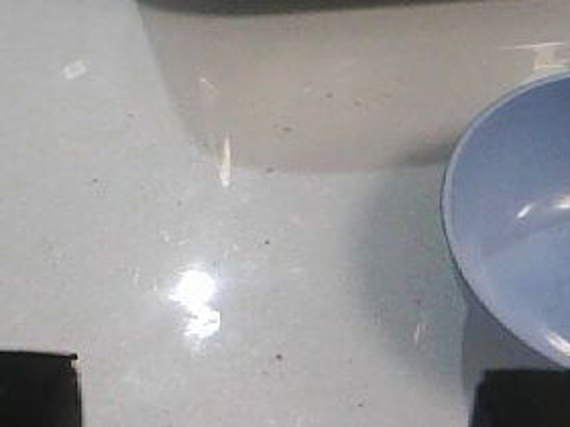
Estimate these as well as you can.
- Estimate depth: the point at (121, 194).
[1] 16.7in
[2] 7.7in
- [1]
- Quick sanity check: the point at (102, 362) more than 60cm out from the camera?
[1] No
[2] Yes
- [1]
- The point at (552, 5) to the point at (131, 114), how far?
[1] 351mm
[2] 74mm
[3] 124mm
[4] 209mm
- [4]
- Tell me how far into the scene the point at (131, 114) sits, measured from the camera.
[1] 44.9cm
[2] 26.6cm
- [1]
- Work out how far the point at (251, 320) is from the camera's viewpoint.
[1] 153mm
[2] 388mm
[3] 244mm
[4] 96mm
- [2]
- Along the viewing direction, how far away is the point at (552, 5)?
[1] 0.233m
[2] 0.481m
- [2]
